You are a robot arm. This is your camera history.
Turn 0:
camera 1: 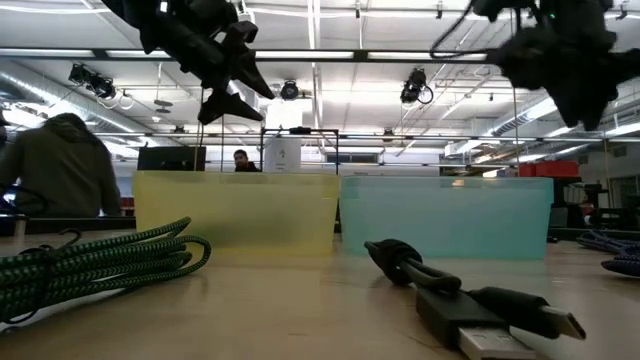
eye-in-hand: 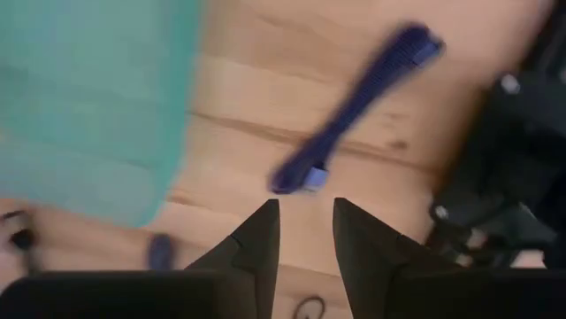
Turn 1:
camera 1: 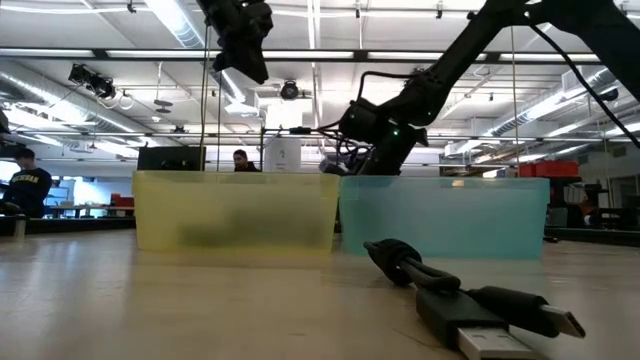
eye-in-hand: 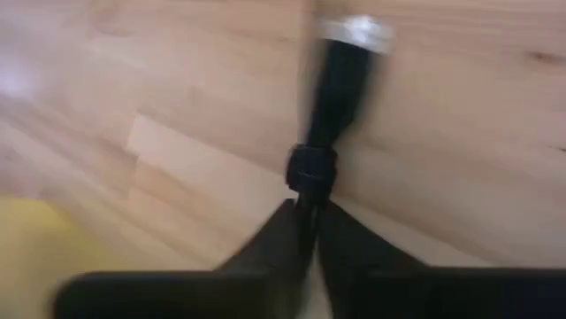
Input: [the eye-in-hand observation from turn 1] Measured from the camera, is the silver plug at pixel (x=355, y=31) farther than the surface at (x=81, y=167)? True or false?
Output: false
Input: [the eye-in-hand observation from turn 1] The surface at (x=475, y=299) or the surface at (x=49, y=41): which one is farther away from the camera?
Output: That's the surface at (x=49, y=41).
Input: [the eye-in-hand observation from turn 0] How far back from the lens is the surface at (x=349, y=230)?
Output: Somewhere near 3.3 inches.
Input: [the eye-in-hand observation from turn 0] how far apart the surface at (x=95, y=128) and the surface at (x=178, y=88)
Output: Close to 3.3 inches.
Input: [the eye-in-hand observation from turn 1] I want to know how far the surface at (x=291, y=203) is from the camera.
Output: 3.9 inches, roughly.
